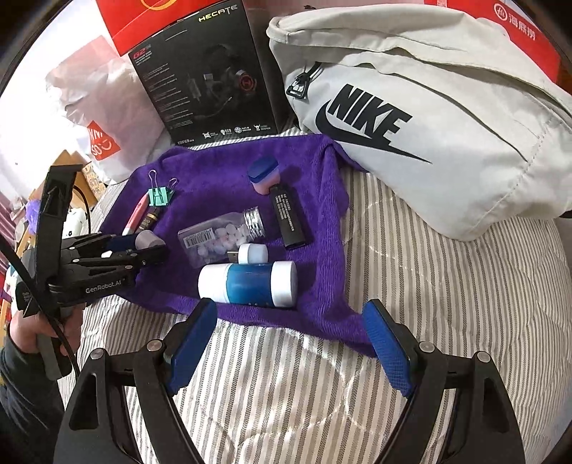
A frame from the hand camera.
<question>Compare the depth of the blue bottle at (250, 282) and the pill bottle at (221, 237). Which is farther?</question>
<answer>The pill bottle.</answer>
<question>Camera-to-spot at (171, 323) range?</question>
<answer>189 millimetres.</answer>
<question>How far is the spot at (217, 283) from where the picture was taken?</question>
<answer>161 millimetres.</answer>
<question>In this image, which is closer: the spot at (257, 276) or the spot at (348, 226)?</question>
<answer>The spot at (257, 276).</answer>
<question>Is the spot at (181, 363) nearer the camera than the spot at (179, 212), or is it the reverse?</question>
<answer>The spot at (181, 363).</answer>
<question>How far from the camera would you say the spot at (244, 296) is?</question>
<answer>156 millimetres.</answer>
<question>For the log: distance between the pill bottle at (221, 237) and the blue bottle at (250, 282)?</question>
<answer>57 millimetres.</answer>
